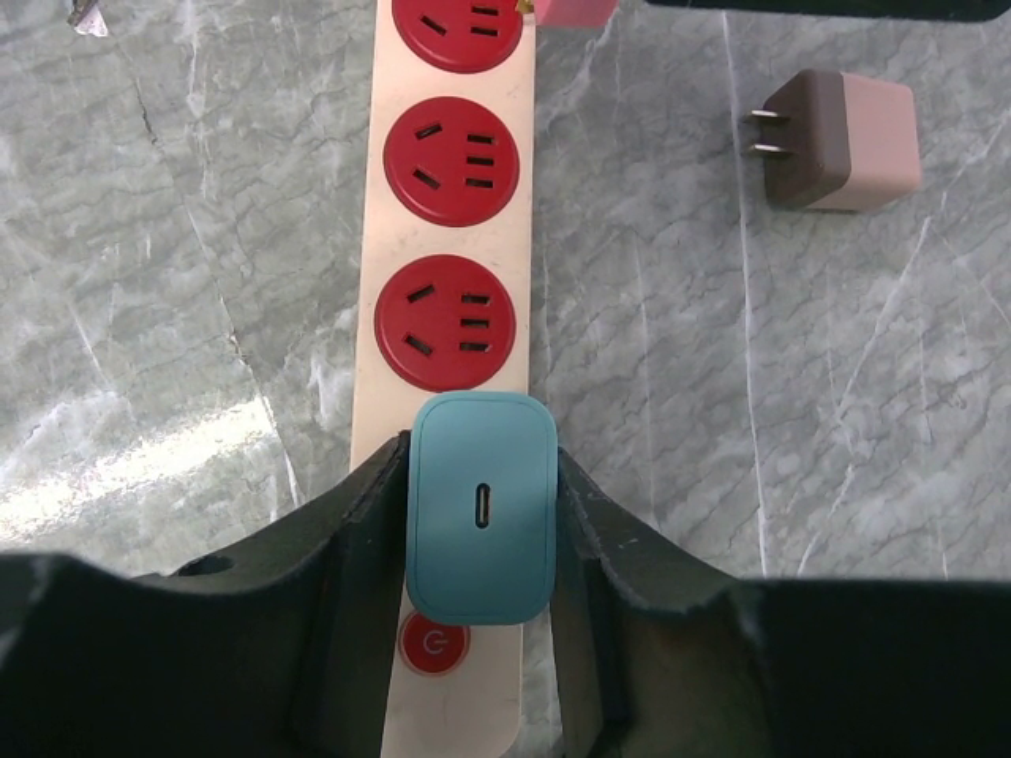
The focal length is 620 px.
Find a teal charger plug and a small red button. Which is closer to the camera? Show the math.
Teal charger plug: pixel (482, 490), depth ~ 12.1 cm
Small red button: pixel (433, 648), depth ~ 14.8 cm
Compare the depths: 12.1 < 14.8
Closer: teal charger plug
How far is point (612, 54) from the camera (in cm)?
21.7
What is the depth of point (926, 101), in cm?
24.8
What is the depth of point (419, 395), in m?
0.154
